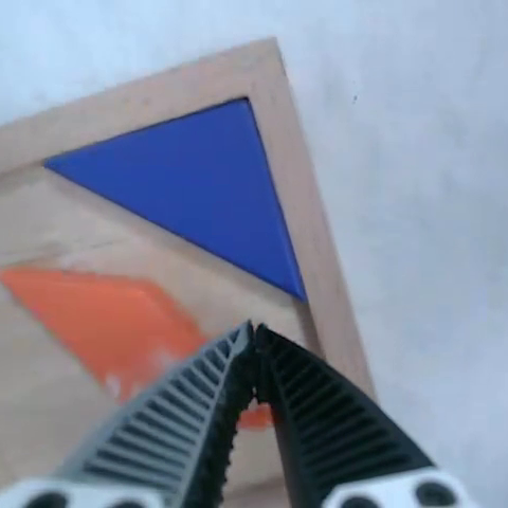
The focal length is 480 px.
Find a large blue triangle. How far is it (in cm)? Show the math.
Position in the image: (193, 171)
Opposite edges: (173, 233), (242, 99)
Apparent size = √((242 - 173)² + (233 - 99)²) = 151 px
Physical size ≈ 3.4 cm
Distance = focal length × physical size / apparent size = 480 × 3.4 / 151 = 10.8 cm
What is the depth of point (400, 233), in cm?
11.7
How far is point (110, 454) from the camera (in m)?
0.08
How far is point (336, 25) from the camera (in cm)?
10.7
